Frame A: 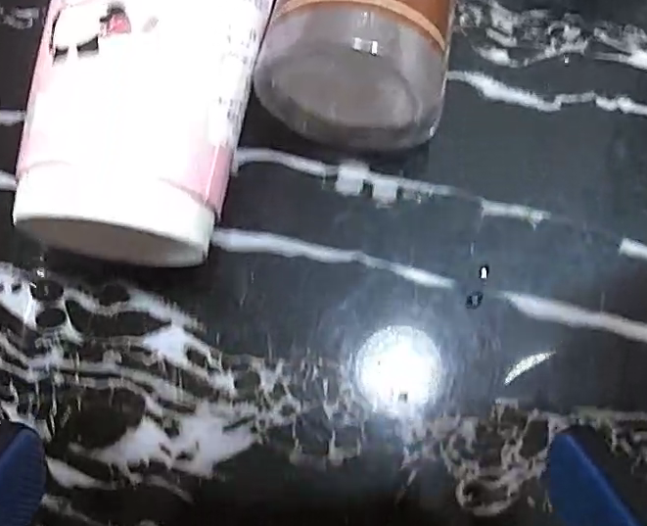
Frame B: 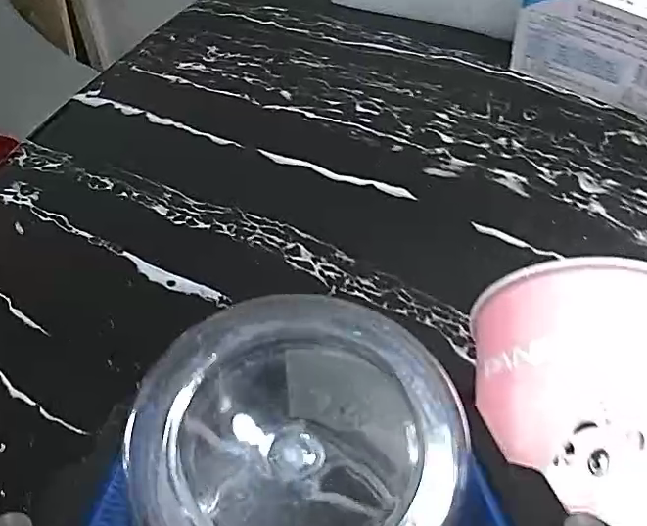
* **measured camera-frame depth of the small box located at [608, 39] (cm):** 33.5
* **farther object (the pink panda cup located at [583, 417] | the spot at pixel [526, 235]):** spot at pixel [526, 235]
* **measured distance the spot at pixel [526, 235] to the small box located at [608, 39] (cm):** 15.4
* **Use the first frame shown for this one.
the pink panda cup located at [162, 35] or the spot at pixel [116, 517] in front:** pink panda cup located at [162, 35]
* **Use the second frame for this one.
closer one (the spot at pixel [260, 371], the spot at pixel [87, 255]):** spot at pixel [260, 371]
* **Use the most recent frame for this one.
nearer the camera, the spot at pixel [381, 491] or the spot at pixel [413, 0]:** spot at pixel [381, 491]
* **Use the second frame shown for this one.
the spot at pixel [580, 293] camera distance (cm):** 17.2
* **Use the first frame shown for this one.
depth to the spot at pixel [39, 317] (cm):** 19.8
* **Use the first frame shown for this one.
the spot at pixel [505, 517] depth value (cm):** 17.1
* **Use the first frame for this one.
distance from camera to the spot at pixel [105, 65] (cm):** 14.7
